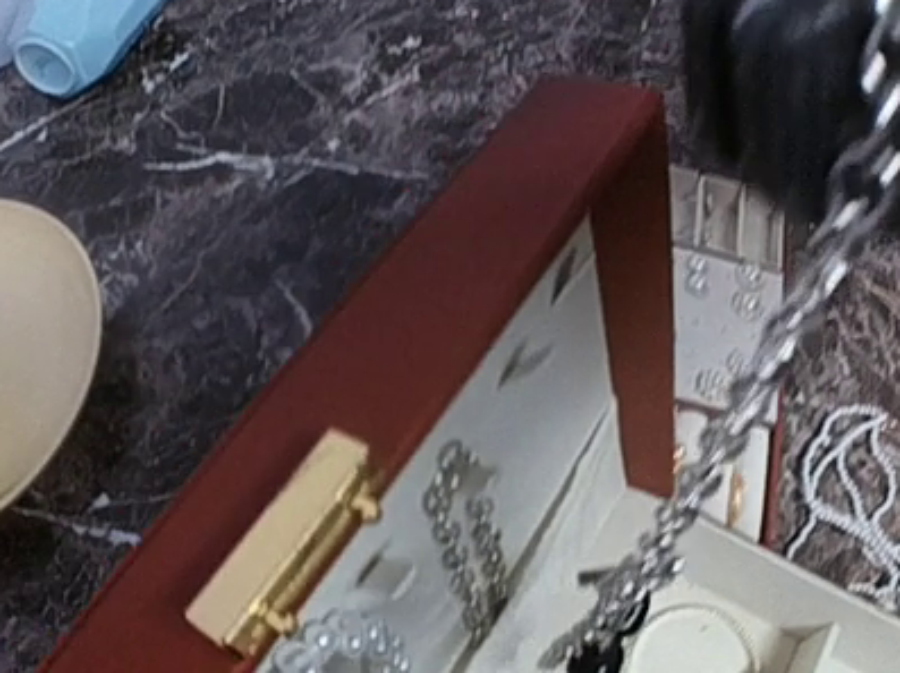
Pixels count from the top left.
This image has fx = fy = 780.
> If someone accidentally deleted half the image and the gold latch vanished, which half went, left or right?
left
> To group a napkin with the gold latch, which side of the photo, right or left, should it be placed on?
left
